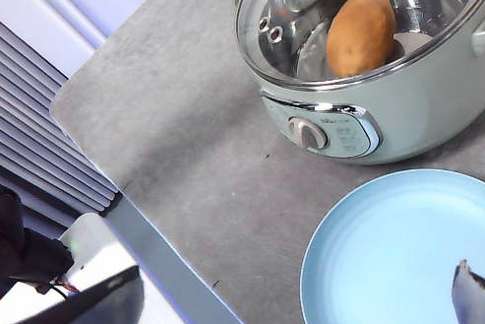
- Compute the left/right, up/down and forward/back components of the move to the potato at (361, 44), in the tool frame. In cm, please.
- Shift 5.8 centimeters to the right, 5.0 centimeters up and 31.8 centimeters forward.
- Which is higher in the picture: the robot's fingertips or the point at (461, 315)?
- The robot's fingertips are higher in the picture.
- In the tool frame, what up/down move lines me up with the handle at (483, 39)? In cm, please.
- Go 5.8 centimeters up.
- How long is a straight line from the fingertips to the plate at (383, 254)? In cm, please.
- My estimate: 28.3 centimeters.
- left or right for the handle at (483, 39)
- Confirmed: right.
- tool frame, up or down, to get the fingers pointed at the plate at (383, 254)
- In the tool frame, the vertical direction toward the plate at (383, 254) is down.
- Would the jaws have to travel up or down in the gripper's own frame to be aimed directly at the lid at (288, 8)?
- To aim directly at the lid at (288, 8), the end effector must shift, in its own frame, up.
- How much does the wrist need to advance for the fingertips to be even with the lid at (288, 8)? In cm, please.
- Estimated 39.5 centimeters.
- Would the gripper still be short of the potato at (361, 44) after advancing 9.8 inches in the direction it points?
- Yep.
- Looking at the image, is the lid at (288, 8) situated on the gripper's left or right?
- Left.
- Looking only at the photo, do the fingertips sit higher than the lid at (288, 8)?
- Nope.
